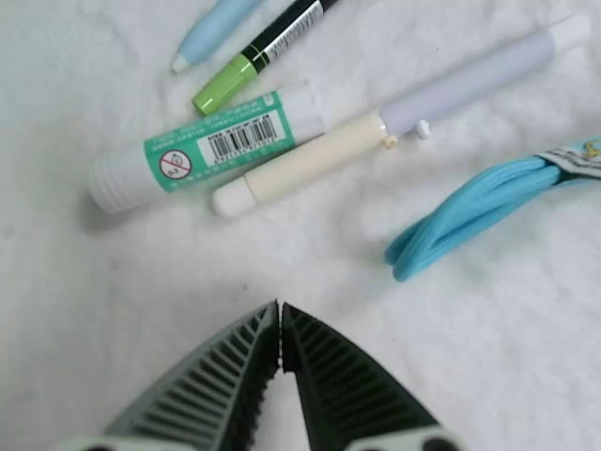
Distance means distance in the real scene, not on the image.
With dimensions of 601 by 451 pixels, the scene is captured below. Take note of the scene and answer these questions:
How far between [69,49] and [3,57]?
30 millimetres

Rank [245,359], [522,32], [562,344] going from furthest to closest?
1. [522,32]
2. [562,344]
3. [245,359]

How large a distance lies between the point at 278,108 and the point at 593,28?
11.9cm

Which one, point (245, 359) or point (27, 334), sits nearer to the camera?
point (245, 359)

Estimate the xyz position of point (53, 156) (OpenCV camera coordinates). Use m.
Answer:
(-0.096, -0.027, 0.164)

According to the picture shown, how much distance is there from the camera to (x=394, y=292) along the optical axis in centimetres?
14.1

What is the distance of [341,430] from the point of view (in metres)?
0.083

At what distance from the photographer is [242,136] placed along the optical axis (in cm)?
14.1

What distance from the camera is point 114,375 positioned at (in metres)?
0.145

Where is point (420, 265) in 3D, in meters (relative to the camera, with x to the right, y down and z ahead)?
(0.037, 0.012, 0.133)

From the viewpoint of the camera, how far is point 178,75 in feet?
0.544

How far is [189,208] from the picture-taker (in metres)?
0.154

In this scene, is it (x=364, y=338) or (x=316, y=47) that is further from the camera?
(x=316, y=47)

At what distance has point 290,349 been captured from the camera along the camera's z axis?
0.385 feet

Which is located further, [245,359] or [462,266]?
[462,266]

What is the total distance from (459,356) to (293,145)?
88 mm

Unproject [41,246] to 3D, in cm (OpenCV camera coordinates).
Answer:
(-9.6, 0.7, 15.7)

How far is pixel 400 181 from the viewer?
14.9 cm

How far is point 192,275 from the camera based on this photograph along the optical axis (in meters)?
0.149

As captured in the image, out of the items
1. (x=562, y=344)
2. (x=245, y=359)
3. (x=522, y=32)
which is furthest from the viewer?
(x=522, y=32)

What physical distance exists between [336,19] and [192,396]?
0.141 m

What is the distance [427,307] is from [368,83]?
0.083 meters

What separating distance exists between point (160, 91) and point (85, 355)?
0.330 ft
